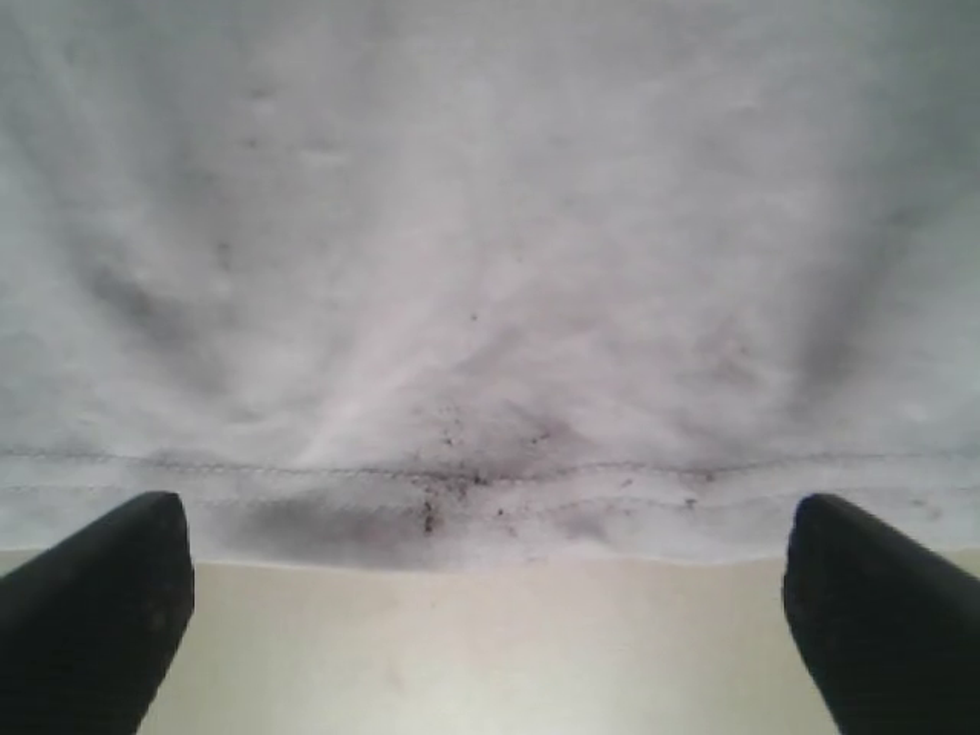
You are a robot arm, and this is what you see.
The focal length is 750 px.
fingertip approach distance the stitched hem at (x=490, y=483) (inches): 0.8
